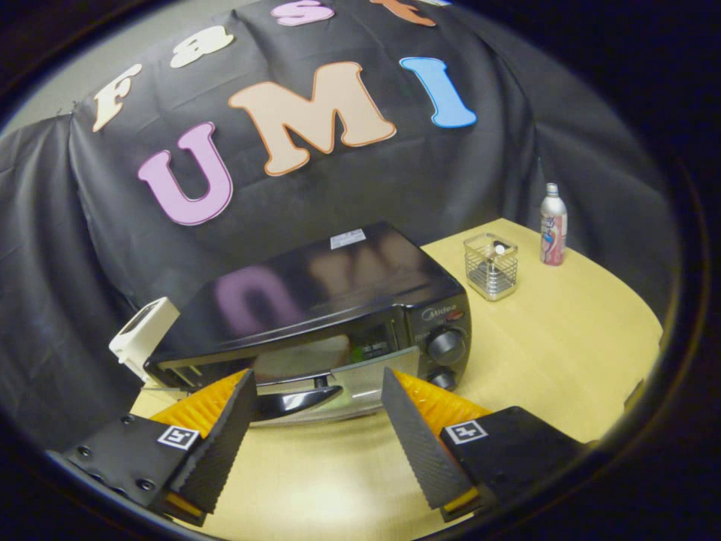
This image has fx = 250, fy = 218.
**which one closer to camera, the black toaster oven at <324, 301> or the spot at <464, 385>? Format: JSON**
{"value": "black toaster oven at <324, 301>"}

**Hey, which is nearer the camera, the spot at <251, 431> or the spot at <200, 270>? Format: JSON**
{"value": "spot at <251, 431>"}

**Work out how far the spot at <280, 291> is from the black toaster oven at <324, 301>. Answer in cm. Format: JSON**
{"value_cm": 6.9}

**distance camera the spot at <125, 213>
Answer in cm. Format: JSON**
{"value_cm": 49.7}

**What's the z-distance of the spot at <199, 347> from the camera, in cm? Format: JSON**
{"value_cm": 18.4}

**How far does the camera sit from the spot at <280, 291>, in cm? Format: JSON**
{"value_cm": 25.0}

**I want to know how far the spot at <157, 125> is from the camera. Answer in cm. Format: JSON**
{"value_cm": 39.7}

